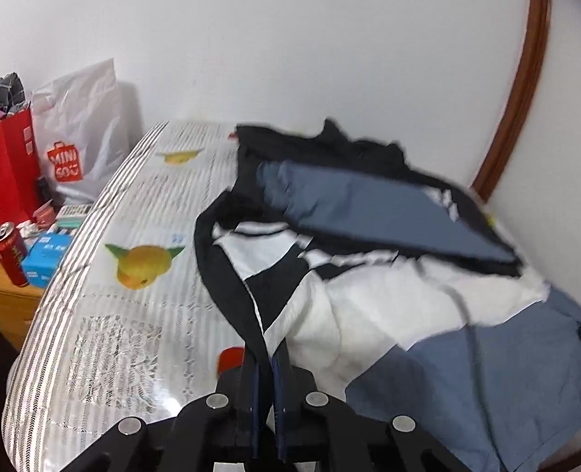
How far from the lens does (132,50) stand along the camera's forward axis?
0.46 meters

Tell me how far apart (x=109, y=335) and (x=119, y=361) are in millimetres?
26

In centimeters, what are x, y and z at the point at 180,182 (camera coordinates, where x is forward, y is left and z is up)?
(37.3, 15.3, 7.8)

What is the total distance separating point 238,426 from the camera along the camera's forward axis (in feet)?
0.21

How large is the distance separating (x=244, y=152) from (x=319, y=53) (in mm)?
333

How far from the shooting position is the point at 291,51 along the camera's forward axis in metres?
0.53

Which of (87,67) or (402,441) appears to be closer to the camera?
(402,441)

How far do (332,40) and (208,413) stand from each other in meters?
0.68

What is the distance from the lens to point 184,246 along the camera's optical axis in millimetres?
281

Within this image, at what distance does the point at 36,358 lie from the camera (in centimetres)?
14.1

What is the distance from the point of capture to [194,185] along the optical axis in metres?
0.38

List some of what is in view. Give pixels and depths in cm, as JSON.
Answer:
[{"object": "fruit-print cloth", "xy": [122, 303], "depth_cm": 20.9}, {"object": "white Miniso bag", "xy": [84, 139], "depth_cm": 44.8}]

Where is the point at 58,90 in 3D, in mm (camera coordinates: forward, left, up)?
(355, 434, 310)

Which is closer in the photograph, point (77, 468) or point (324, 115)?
point (77, 468)

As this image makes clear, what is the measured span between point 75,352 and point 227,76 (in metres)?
0.59

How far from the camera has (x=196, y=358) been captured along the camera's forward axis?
0.19m

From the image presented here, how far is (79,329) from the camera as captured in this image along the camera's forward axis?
176 mm

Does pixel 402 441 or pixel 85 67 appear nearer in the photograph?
pixel 402 441
